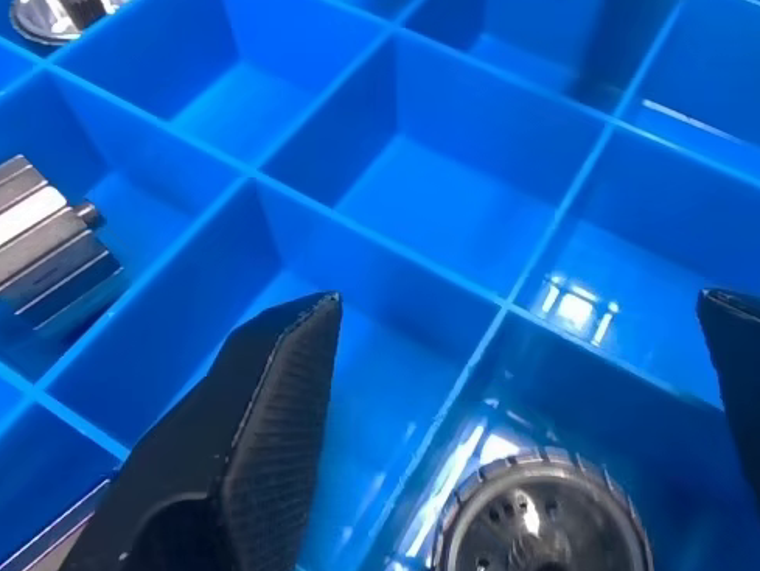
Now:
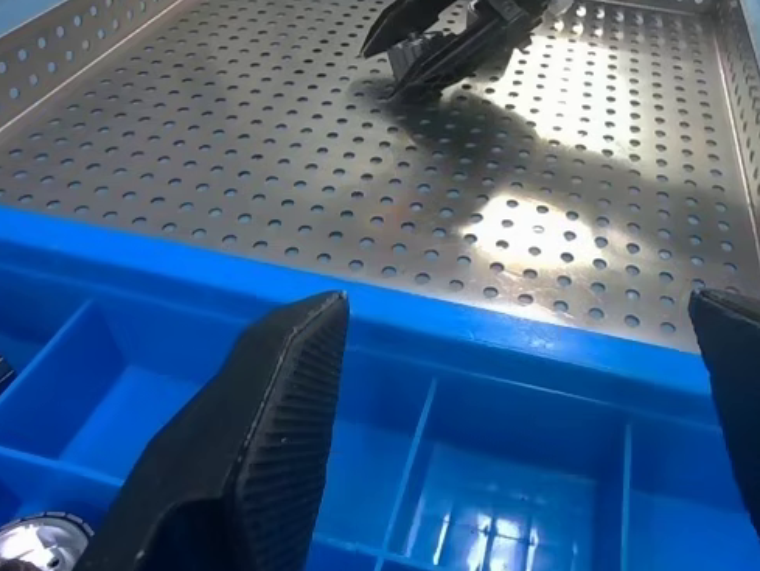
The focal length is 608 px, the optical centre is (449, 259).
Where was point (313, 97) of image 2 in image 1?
out of view
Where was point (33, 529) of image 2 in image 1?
out of view
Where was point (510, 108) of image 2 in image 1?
out of view
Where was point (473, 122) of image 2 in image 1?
out of view
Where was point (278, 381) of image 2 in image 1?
on the gripper
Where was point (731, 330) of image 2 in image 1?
on the gripper
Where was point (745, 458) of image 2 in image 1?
on the gripper
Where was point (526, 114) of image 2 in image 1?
out of view
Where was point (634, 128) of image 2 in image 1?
out of view
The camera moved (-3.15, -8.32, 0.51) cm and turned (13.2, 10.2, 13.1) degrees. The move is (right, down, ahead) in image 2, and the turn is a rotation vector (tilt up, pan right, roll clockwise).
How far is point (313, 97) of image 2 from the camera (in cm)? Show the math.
In image 1: out of view, so can't triangulate
Estimated depth ≈ 36.2 cm
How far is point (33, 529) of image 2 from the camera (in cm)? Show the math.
In image 1: out of view, so can't triangulate
Estimated depth ≈ 14.9 cm
